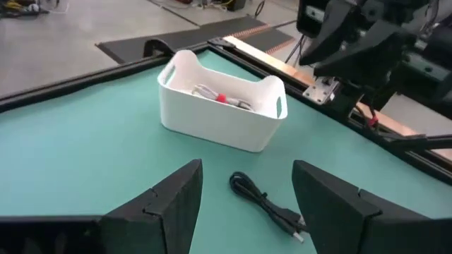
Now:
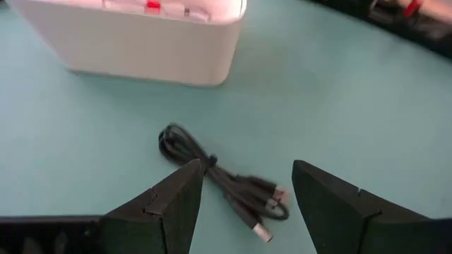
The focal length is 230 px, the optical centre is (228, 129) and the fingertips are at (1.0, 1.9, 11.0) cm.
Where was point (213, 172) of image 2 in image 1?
[265, 202]
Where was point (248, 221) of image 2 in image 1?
[289, 230]
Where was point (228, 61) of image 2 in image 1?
[268, 139]
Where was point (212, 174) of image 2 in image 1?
[264, 203]
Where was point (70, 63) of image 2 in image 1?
[170, 124]
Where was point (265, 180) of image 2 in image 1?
[296, 210]
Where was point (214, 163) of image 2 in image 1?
[265, 197]
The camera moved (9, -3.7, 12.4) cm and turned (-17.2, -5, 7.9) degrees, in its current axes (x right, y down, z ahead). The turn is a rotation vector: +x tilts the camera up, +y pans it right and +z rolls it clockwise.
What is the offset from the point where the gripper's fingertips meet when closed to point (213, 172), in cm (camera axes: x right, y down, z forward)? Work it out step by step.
In image 1: (265, 202)
Lens distortion: small
Corrected for the turn = (265, 202) rotated by (17.2, 5, -7.9) degrees = (289, 125)
Disparity in x = 289 - 213 = 76 px
Pixels from centre = 289 - 228 = 61 px
Depth = (focal length × move right - pixels from centre × move ahead) / disparity = (230 × 9 - 61 × 12.4) / 76 = (2070 - 756.4) / 76 = 1313.6 / 76 = 17.3 cm
Right of the camera = (x - centre x) × depth / focal length = (213 - 228) × 17.3 / 230 = -1.1 cm
Down from the camera = (y - centre y) × depth / focal length = (172 - 129) × 17.3 / 230 = 3.2 cm
From the fingertips = (right, down, depth) - fingertips = (-1.1, 3.2, 17.3) - (1.0, 1.9, 11.0) = (-2.1, 1.3, 6.3) cm
Between the fingers? no
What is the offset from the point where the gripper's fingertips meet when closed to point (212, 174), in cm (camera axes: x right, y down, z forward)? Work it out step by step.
In image 1: (264, 203)
Lens distortion: small
Corrected for the turn = (264, 203) rotated by (17.2, 5, -7.9) degrees = (288, 126)
Disparity in x = 288 - 212 = 76 px
Pixels from centre = 288 - 228 = 60 px
Depth = (focal length × move right - pixels from centre × move ahead) / disparity = (230 × 9 - 60 × 12.4) / 76 = (2070 - 744) / 76 = 1326 / 76 = 17.4 cm
Right of the camera = (x - centre x) × depth / focal length = (212 - 228) × 17.4 / 230 = -1.2 cm
Down from the camera = (y - centre y) × depth / focal length = (174 - 129) × 17.4 / 230 = 3.4 cm
From the fingertips = (right, down, depth) - fingertips = (-1.2, 3.4, 17.4) - (1.0, 1.9, 11.0) = (-2.2, 1.5, 6.4) cm
Between the fingers? no
